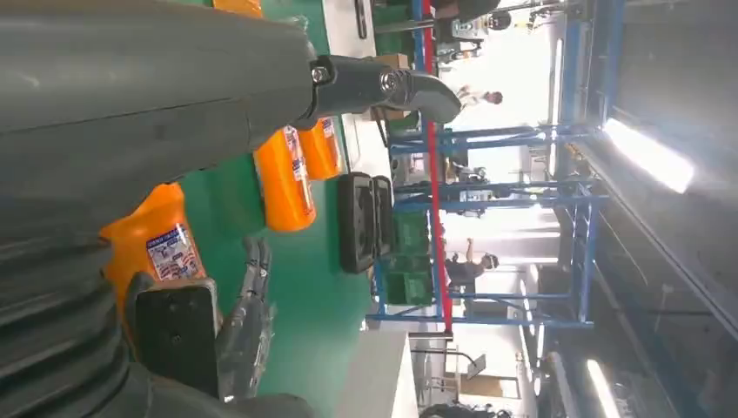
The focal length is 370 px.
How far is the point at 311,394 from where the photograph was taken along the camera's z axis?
71.4cm

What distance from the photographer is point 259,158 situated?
52.8 centimetres

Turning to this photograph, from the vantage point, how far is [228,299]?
48.6cm
